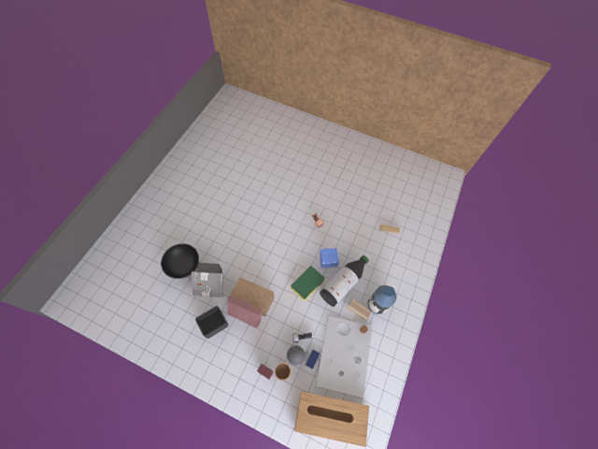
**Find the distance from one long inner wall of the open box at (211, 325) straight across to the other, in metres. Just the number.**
0.06

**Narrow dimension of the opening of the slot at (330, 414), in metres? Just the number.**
0.02

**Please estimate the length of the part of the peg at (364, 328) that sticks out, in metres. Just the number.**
0.02

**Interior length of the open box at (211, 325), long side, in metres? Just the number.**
0.07

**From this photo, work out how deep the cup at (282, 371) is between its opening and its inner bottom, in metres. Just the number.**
0.06

